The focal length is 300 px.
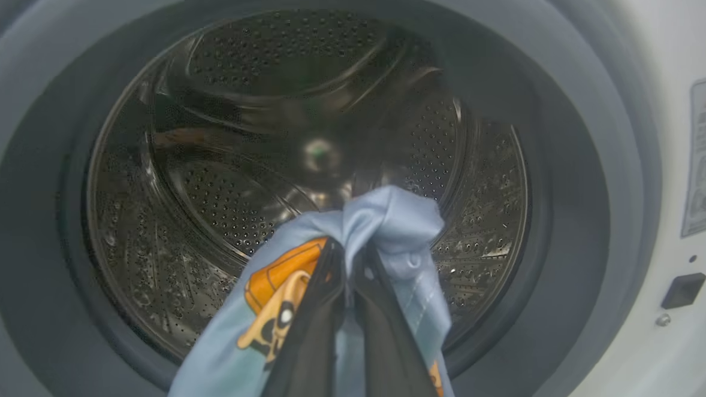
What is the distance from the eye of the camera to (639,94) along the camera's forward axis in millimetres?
96

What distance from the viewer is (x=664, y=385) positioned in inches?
6.79

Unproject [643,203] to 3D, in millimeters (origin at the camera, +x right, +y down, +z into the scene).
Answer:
(122, 2, 118)

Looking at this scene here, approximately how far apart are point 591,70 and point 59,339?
0.859 ft

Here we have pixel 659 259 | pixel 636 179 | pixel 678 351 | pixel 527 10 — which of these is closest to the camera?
pixel 527 10

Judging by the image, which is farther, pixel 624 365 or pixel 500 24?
pixel 624 365

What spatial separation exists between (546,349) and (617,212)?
0.10m

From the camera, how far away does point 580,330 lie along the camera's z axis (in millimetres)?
150

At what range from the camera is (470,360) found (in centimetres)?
21.6

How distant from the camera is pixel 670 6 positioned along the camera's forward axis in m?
0.09

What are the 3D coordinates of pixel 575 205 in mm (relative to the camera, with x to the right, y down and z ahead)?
(103, 3, 134)

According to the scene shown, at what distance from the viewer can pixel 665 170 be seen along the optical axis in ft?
0.38

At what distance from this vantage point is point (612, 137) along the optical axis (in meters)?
0.10

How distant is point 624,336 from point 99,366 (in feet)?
0.98

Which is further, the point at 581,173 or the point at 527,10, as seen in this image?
the point at 581,173

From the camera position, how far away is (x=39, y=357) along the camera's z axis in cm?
13.3

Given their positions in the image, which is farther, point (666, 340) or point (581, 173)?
point (666, 340)

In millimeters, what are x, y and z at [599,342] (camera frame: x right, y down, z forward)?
(129, 76, 150)

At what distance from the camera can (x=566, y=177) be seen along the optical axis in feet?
0.43

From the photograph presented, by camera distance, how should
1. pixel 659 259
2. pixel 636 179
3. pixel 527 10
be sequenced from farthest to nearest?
pixel 659 259
pixel 636 179
pixel 527 10

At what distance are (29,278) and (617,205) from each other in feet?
0.88

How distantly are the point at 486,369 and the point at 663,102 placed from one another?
0.611 ft
